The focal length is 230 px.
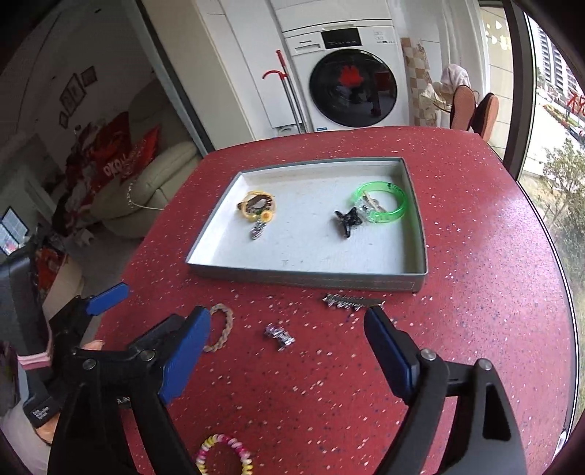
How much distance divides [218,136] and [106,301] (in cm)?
116.8

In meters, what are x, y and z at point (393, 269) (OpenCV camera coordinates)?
(0.118, 0.022, 0.226)

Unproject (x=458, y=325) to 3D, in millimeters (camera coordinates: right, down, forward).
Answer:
(172, 76, 166)

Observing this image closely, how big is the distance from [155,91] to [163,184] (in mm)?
928

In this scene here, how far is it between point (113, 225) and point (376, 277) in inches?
68.27

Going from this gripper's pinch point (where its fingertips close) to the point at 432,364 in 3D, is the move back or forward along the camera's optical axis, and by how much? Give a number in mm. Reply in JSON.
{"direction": "back", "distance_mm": 66}

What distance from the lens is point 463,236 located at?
220 mm

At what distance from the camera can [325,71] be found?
3.003ft

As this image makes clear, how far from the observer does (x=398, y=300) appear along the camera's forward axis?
0.681ft

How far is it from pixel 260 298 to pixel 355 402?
0.156m

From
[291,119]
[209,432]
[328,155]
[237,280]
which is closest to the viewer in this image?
[209,432]

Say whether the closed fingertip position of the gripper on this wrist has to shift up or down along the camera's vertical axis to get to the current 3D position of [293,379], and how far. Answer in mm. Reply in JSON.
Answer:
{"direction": "down", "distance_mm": 89}

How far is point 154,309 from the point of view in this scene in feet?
0.983

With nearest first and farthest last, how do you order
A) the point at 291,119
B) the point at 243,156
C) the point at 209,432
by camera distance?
the point at 209,432, the point at 243,156, the point at 291,119

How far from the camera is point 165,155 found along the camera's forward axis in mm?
1024

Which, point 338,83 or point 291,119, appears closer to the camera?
point 338,83

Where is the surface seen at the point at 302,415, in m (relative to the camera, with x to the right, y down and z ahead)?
(0.015, 0.153, 0.165)

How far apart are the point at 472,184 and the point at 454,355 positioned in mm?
276

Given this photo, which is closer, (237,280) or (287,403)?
(287,403)

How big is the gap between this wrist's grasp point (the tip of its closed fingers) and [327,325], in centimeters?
10.4

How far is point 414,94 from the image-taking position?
90.7cm

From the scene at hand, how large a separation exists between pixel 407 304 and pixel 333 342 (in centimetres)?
8.5

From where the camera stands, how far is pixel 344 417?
0.153 meters

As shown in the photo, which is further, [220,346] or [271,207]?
[271,207]

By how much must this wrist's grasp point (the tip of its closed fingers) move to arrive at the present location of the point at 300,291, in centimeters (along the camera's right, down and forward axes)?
(1.5, 1.1, 12.1)

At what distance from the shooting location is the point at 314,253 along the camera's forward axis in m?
0.273

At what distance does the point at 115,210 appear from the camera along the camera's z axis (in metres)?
1.135
